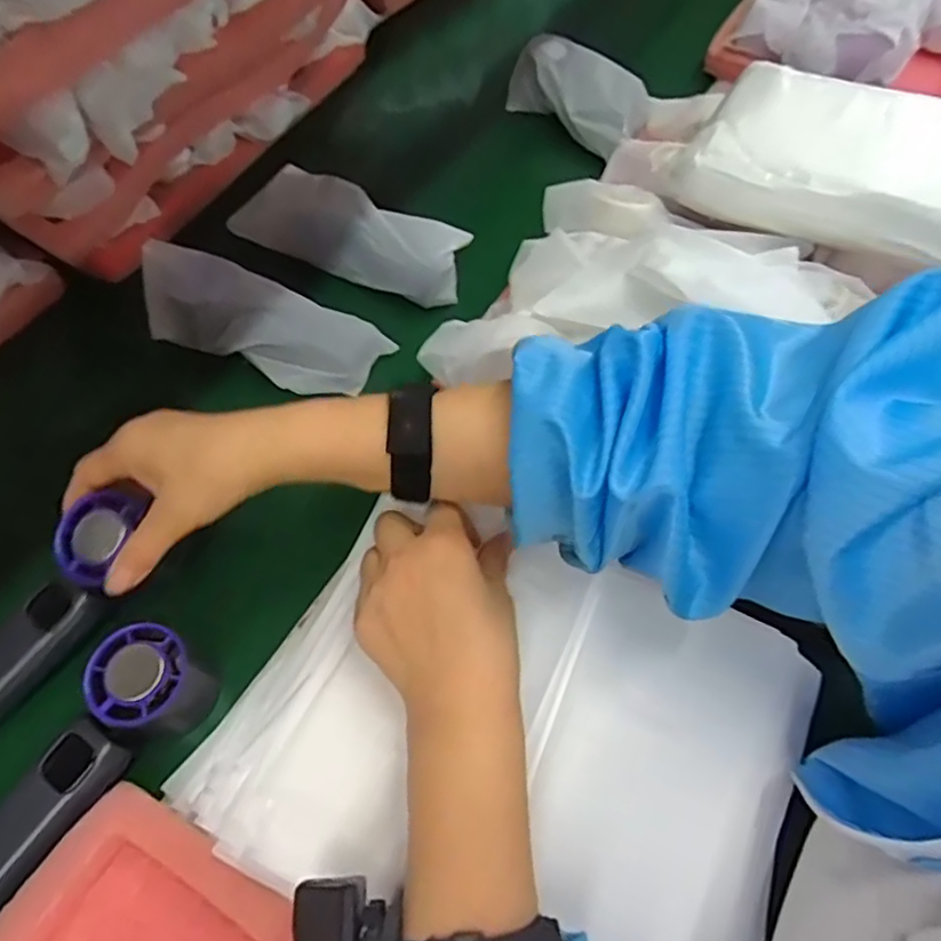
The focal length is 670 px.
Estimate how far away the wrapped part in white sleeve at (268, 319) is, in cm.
52.1
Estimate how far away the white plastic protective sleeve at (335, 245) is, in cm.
57.6
